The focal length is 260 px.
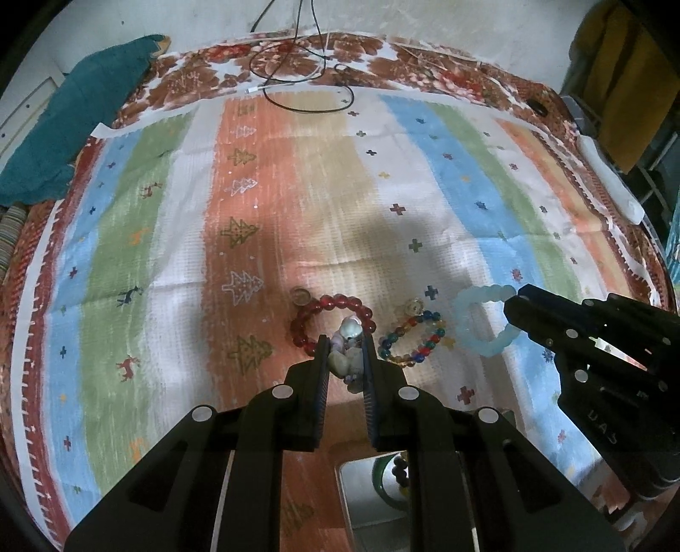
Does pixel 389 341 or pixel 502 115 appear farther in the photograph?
pixel 502 115

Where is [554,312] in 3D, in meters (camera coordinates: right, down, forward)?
(0.110, 0.017, 0.103)

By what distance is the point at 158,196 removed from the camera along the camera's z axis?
0.273 metres

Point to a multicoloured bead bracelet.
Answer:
(410,339)

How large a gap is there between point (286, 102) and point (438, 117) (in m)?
0.314

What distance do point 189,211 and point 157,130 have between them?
0.275m

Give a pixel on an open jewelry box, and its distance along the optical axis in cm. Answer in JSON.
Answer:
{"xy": [382, 480], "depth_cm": 17.3}

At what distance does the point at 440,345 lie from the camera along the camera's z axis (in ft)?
0.790

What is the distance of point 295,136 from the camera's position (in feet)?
1.145

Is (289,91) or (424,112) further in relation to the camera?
(424,112)

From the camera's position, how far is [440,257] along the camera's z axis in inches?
11.14

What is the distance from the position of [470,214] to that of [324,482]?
354mm

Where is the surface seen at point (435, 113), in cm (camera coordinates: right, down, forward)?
(19.8, -36.4, 46.0)

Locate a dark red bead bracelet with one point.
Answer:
(332,319)

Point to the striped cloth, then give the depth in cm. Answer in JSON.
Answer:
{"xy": [263, 221], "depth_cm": 27.6}

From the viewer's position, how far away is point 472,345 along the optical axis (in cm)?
24.3

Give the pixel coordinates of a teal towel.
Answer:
(72, 122)

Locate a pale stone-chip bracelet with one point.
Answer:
[347, 353]

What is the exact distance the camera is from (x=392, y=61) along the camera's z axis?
20.98 inches

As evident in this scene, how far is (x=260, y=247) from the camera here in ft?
0.856

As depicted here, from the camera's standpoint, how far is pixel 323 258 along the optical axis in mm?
267

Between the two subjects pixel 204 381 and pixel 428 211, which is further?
pixel 428 211

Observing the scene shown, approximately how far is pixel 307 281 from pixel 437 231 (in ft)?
0.545
